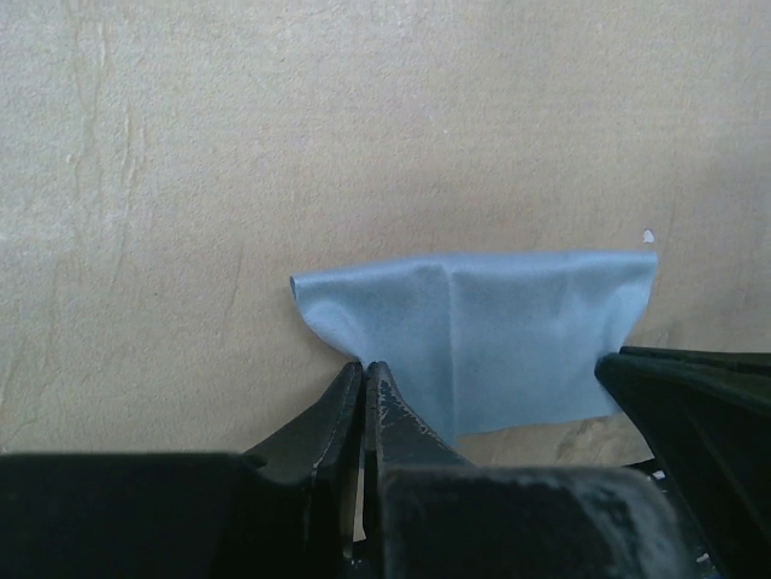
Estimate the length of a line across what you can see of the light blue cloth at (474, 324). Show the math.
True size ≈ 6.6 cm
Endpoints: (473, 253), (477, 430)
Apparent size = √((477 - 473)² + (430 - 253)²) = 177 px
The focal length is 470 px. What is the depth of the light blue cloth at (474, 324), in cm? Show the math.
Depth = focal length · true size / apparent size = 470 · 6.6 / 177 = 17.5 cm
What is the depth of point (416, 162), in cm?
15.5
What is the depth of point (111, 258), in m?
0.132
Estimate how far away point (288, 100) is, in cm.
14.1
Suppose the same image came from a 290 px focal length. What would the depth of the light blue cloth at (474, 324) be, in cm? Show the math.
Depth = focal length · true size / apparent size = 290 · 6.6 / 177 = 10.8 cm
